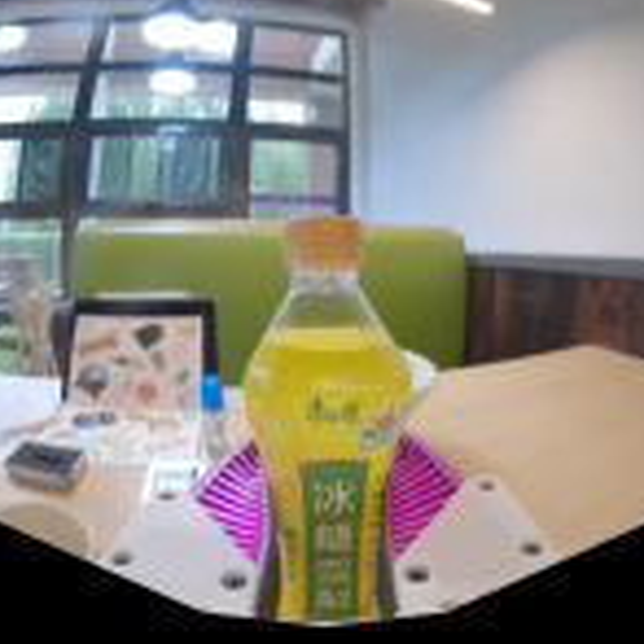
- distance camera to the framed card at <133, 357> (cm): 51.0
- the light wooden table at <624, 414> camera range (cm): 42.3
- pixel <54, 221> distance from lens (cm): 212.8
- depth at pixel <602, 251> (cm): 81.6
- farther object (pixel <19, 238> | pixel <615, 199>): pixel <19, 238>
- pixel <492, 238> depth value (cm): 130.0
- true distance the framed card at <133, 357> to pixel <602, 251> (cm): 110.0
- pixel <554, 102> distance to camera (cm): 89.5
